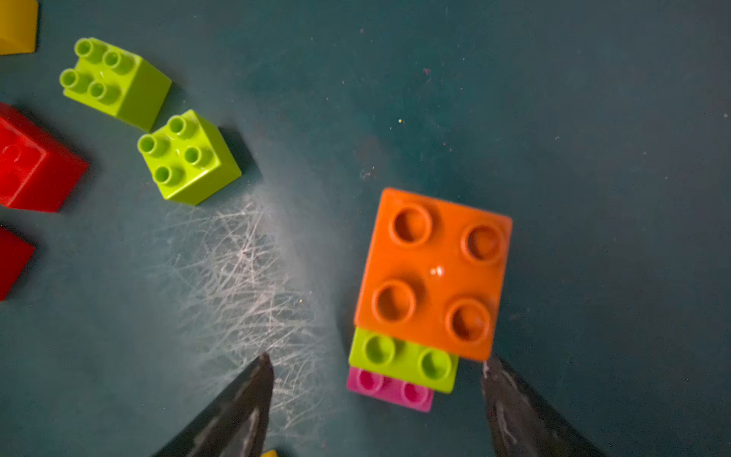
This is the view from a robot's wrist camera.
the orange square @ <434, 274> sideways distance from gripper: right by 15 millimeters
